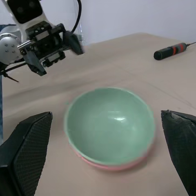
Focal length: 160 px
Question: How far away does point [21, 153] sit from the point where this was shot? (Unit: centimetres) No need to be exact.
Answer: about 6cm

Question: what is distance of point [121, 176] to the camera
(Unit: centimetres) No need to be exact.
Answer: about 23cm

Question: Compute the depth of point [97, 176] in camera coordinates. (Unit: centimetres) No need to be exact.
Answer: about 24cm

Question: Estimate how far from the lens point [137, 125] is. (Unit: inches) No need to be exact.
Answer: about 11in

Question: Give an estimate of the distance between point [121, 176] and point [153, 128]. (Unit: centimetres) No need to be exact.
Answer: about 8cm

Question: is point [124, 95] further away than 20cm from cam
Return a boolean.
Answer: true

